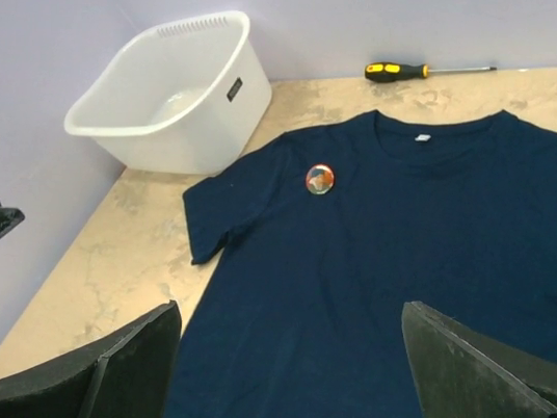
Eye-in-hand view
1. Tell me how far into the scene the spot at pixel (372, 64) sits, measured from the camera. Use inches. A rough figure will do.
28in
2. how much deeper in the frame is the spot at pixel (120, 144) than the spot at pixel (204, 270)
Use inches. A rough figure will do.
4in
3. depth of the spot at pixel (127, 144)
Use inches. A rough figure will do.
30in
